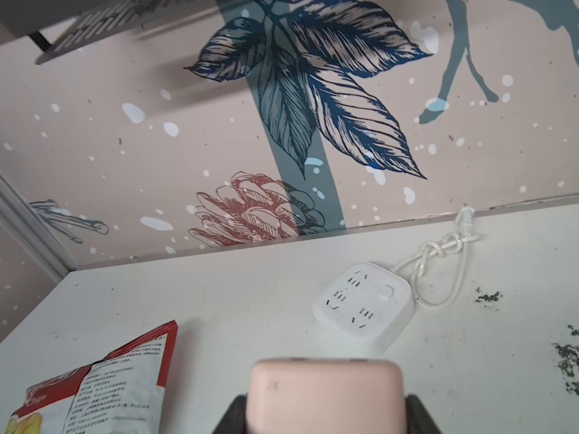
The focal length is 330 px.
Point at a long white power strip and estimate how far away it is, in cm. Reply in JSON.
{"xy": [364, 305], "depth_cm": 36.6}
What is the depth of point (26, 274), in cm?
67.1
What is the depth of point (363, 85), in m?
0.45
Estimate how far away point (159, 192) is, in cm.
59.7
